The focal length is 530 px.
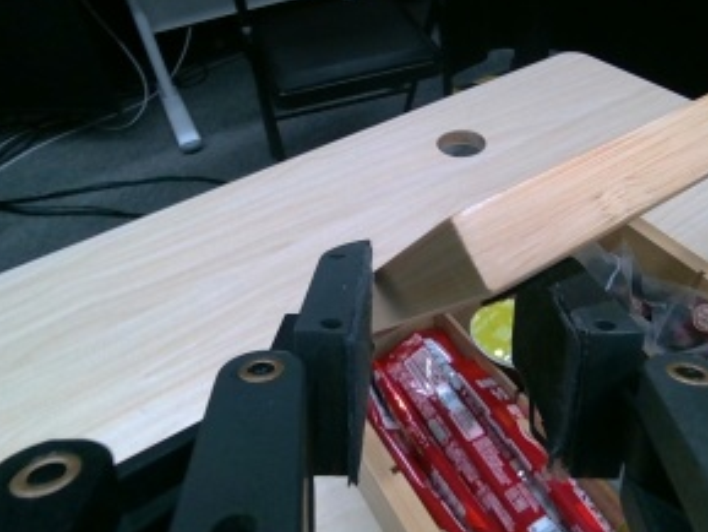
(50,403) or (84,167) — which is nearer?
(50,403)

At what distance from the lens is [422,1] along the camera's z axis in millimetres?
2290

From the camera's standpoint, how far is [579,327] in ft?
0.239

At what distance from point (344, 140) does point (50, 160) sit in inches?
64.59

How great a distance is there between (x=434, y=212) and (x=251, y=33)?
82.9 cm

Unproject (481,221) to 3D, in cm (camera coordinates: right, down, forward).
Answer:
(1.9, -0.7, 7.8)

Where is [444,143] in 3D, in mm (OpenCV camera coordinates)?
(97, -130, 556)

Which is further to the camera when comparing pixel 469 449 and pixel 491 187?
pixel 491 187

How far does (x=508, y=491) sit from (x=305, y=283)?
0.240 meters

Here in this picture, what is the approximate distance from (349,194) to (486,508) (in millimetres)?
328

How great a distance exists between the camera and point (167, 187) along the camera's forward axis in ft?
5.446

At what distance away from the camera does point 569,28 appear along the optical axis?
56.85 inches

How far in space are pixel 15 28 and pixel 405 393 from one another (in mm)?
1751

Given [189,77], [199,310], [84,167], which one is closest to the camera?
[199,310]

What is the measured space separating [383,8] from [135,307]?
1.184m

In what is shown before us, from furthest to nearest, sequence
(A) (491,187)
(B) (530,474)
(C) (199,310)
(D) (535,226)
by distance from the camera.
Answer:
(A) (491,187), (C) (199,310), (B) (530,474), (D) (535,226)

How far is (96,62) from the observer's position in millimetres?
1624

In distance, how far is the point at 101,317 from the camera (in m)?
0.425

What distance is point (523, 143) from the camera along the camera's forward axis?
0.524 m

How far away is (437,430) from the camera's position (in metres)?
0.249

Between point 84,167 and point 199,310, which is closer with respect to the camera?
point 199,310

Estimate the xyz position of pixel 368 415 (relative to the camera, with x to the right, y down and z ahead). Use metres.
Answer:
(0.008, 0.074, 0.264)

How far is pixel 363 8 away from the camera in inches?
53.88
